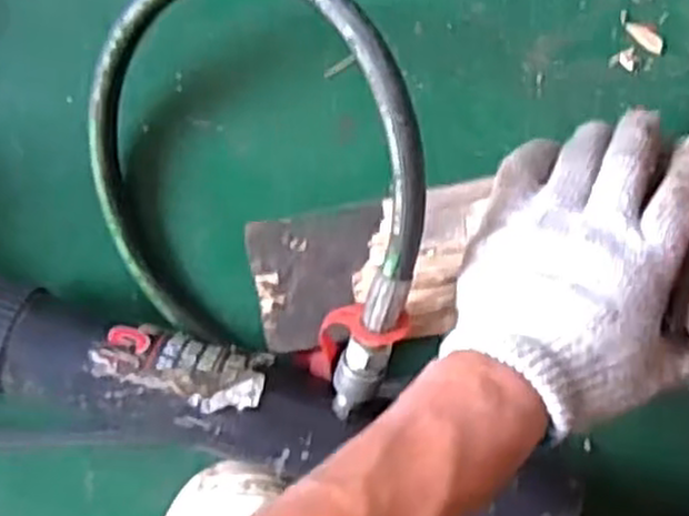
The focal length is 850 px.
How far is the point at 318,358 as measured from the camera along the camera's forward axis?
48.1cm

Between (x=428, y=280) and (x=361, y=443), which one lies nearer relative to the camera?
(x=361, y=443)

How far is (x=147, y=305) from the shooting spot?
503 mm

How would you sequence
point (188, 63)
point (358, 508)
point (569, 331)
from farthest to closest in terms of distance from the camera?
point (188, 63) → point (569, 331) → point (358, 508)

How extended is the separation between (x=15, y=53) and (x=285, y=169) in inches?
6.23

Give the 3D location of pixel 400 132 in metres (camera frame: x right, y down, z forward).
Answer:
(0.025, -0.054, 0.367)

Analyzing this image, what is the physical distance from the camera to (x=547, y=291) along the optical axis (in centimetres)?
38.0

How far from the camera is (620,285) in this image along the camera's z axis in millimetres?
367

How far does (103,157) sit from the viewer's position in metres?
0.48

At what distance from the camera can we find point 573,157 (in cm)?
41.4

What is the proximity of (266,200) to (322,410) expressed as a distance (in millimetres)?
124

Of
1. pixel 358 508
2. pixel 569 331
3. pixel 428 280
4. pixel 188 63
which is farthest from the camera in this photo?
pixel 188 63

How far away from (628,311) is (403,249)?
0.344 ft

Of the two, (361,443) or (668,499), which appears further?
(668,499)

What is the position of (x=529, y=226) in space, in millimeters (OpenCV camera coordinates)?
(86, -14, 389)

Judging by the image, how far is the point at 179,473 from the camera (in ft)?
1.73

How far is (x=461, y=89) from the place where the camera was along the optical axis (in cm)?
48.3

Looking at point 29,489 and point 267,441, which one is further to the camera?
point 29,489

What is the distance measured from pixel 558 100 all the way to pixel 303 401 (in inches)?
8.78

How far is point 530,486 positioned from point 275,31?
288mm

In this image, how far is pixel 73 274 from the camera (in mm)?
525

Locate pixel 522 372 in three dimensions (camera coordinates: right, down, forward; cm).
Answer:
(7.7, 5.0, 36.1)

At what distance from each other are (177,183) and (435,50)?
0.541ft
